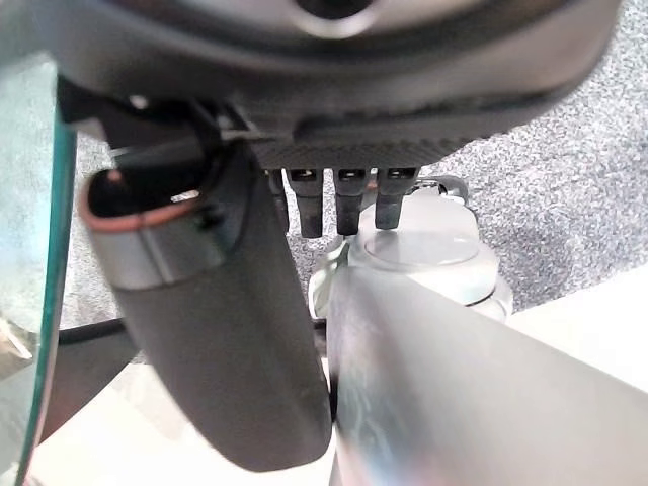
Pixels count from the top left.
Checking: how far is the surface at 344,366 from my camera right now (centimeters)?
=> 9.4 centimeters
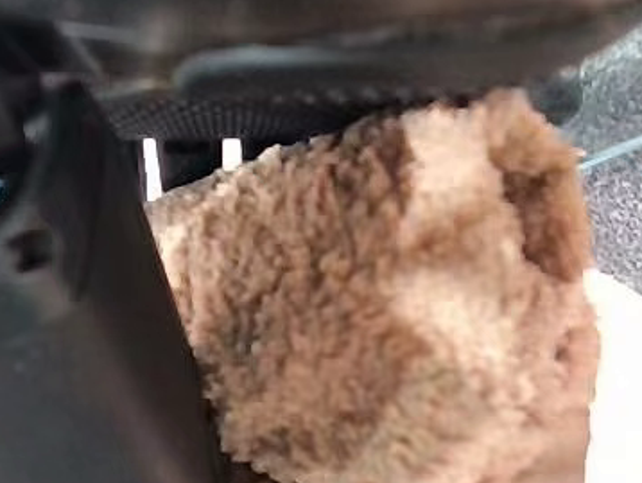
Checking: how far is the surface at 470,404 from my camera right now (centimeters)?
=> 7.2 centimeters
